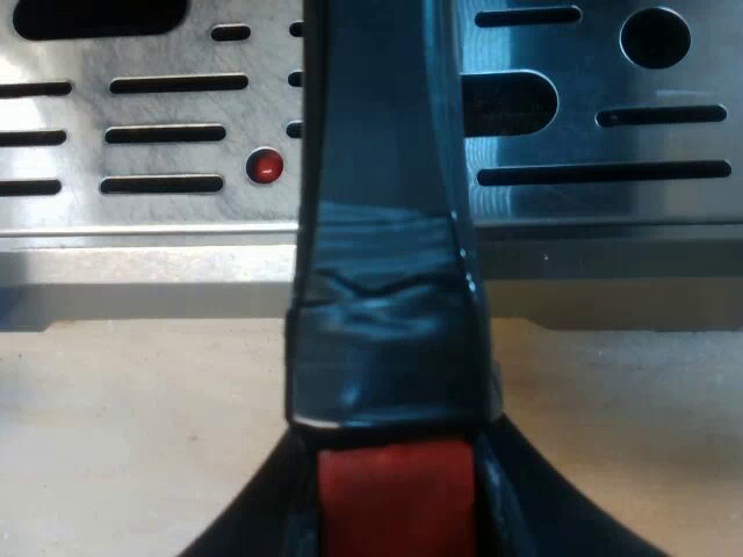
Depth reading at the handle? Report lengths in inches. Format: JSON
Answer:
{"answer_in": 3.6}
gripper aperture needed for the small red float button? Report lengths in inches. Format: JSON
Answer:
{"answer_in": 0.4}
What depth does the camera see the slotted steel drip tray at? Report lengths in inches. Format: JSON
Answer:
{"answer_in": 7.7}
